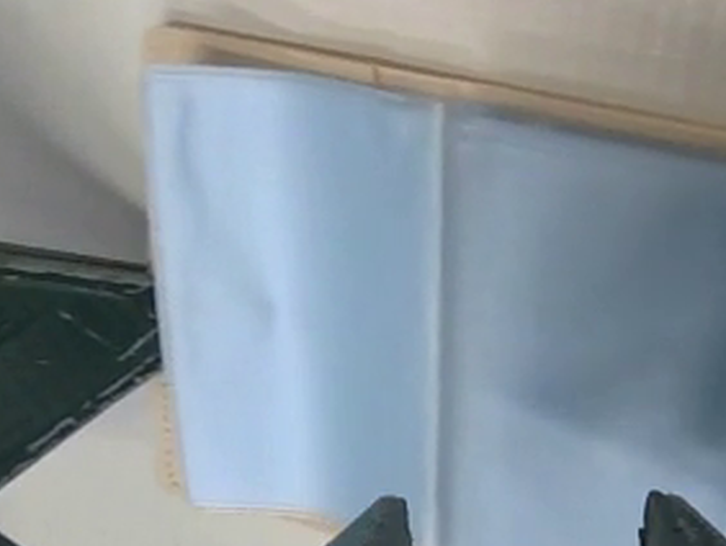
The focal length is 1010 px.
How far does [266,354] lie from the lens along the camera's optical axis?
205mm

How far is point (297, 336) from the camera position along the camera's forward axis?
0.20 metres

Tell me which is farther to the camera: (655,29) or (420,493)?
(420,493)

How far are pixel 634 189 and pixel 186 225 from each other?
89mm

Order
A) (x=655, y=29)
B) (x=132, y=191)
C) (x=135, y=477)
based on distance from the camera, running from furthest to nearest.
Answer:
1. (x=135, y=477)
2. (x=132, y=191)
3. (x=655, y=29)

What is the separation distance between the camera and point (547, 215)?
16.6cm

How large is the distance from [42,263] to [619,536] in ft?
0.41

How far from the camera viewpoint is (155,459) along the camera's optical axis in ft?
0.87

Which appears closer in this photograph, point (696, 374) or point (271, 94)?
point (696, 374)

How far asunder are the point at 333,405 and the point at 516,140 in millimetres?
67

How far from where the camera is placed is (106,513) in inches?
11.47

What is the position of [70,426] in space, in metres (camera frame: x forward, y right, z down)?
(0.214, -0.058, 0.032)

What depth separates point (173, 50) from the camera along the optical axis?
217 millimetres

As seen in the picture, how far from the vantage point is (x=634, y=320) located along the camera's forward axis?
0.523 ft

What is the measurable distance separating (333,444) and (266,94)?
0.07m

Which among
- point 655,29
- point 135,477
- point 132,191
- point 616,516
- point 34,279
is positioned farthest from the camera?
point 135,477

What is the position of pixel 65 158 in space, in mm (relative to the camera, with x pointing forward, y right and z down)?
(252, -67, -25)

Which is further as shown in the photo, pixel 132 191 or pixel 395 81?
pixel 132 191

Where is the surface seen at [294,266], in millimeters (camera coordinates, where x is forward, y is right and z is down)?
(196, -12, -1)

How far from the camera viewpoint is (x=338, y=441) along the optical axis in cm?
20.4

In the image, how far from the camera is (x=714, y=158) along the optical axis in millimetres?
148

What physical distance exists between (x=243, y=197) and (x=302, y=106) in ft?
0.07

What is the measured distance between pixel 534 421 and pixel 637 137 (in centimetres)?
5.3
